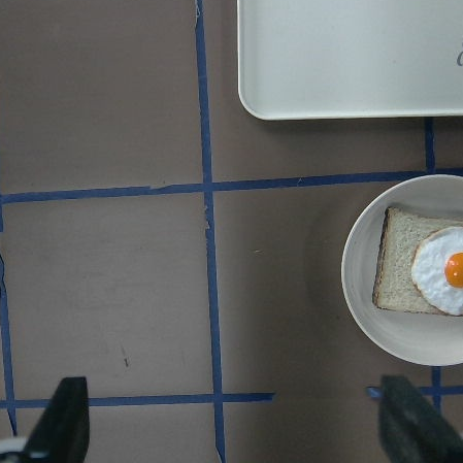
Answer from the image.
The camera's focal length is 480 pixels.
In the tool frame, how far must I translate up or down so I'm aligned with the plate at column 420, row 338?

down by 0.111 meters

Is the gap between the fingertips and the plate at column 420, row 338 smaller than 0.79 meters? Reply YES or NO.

YES

